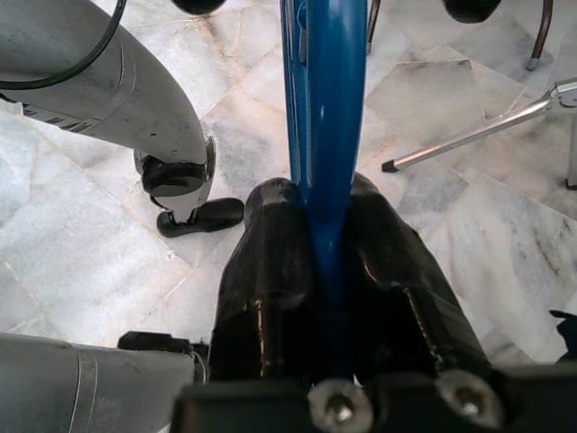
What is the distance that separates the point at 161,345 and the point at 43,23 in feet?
1.002

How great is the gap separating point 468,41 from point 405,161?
0.478 metres

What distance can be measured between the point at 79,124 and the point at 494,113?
1.007m

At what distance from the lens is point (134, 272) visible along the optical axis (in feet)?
2.614

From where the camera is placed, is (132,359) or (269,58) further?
(269,58)

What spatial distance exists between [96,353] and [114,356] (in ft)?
0.052

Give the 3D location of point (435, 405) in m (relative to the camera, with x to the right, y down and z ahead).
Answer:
(0.023, 0.030, 0.056)

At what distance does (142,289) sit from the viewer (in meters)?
0.784

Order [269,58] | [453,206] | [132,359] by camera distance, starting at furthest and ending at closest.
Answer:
[269,58] → [453,206] → [132,359]

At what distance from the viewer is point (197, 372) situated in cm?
44.7

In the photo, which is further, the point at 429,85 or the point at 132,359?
the point at 429,85

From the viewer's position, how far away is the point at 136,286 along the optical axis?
786mm

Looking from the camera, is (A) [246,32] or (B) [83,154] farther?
(A) [246,32]

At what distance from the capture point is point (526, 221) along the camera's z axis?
2.859 ft

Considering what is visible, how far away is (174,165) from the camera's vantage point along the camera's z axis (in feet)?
1.418

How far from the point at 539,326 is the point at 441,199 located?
1.130 feet

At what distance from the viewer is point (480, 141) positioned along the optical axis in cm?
94.1

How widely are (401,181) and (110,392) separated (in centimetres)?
78.5

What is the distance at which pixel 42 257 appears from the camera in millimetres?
811

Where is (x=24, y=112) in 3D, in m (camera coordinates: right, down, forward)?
(-0.193, -0.072, 0.267)

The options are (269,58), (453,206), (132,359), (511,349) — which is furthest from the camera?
(269,58)

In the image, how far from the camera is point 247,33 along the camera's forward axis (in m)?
1.037

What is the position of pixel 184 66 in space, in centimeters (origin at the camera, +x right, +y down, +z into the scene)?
(-28.2, -39.4, 99.5)
